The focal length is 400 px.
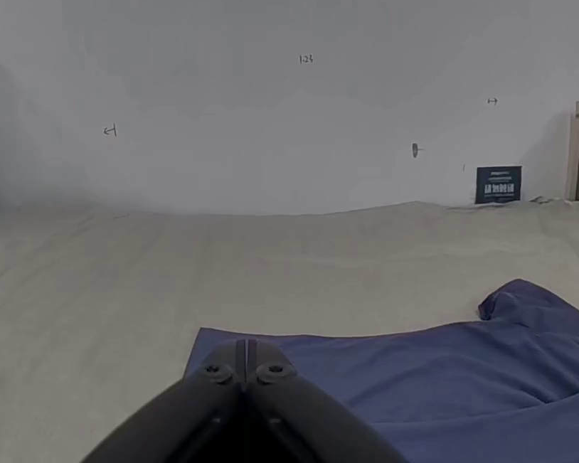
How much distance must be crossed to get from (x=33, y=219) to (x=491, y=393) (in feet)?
3.999

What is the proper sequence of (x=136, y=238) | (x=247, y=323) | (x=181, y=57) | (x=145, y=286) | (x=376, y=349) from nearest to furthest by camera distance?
(x=376, y=349) → (x=247, y=323) → (x=145, y=286) → (x=136, y=238) → (x=181, y=57)

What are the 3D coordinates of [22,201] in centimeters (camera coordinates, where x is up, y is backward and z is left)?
(8.1, -126.5, 97.8)

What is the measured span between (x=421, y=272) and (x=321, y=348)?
12.48 inches

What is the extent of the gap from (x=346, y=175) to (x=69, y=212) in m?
0.881

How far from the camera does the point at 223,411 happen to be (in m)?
0.083

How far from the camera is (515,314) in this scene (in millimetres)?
532

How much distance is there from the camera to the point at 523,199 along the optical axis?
4.082 feet

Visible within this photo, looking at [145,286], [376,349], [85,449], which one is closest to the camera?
[85,449]

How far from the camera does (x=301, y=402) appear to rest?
8.5 cm

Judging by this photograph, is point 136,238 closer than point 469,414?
No

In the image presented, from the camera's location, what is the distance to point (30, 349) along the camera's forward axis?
49.7 cm

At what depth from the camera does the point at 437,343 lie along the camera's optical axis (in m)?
0.536

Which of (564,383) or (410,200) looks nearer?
(564,383)

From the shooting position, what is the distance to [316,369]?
20.10 inches

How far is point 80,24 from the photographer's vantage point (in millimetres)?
1057

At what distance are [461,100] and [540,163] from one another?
1.231ft

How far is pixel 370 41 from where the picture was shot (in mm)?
1088

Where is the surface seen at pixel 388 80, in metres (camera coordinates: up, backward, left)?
(0.440, -1.126, -0.303)

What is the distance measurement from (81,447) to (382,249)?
0.697 meters

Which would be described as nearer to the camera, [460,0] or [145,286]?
[145,286]

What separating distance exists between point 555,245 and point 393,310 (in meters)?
0.477

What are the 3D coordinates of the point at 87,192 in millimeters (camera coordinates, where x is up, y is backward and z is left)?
(118, -1245, 680)
